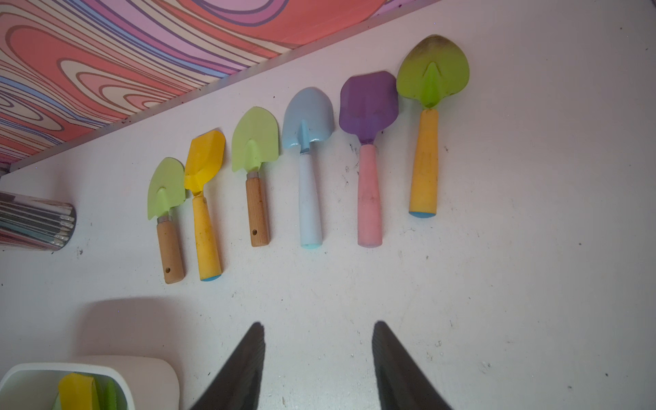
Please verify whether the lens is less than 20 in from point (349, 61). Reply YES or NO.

YES

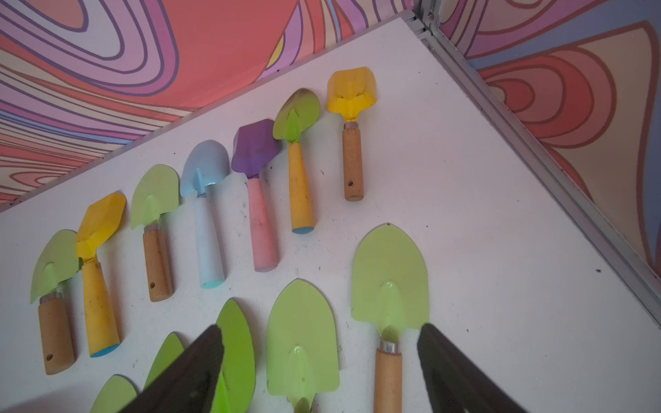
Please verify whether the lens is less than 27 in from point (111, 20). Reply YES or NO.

YES

